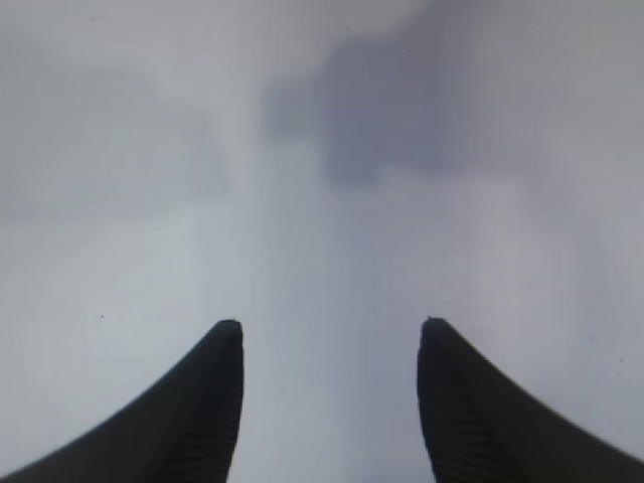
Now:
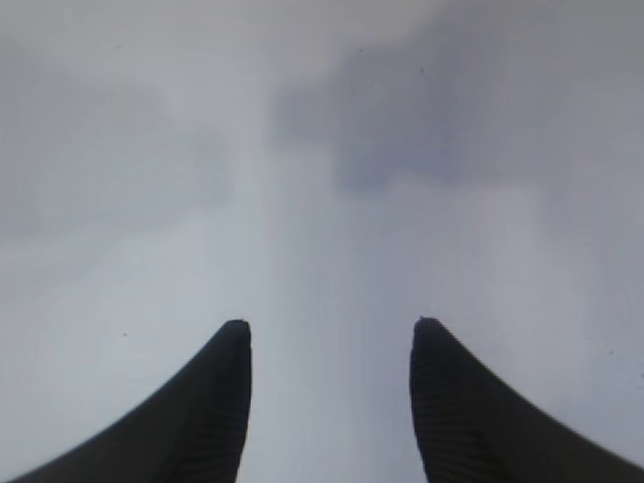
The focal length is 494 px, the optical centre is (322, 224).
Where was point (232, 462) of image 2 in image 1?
on the gripper
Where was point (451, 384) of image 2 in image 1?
on the gripper
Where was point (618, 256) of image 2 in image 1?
[596, 241]
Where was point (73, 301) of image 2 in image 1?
[46, 282]
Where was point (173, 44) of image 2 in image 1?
[150, 17]
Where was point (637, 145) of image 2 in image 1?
[618, 131]
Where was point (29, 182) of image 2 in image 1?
out of view
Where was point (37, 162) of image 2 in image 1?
[8, 137]
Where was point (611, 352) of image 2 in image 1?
[587, 337]
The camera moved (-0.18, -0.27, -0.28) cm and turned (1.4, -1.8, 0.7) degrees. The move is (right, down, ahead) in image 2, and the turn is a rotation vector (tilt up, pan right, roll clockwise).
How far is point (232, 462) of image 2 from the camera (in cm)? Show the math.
Match in image 1: it moves with the camera, so can't triangulate
Depth by eye ≈ 10.1 cm
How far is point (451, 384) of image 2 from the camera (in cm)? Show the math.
Match in image 1: it moves with the camera, so can't triangulate
Depth by eye ≈ 8.8 cm
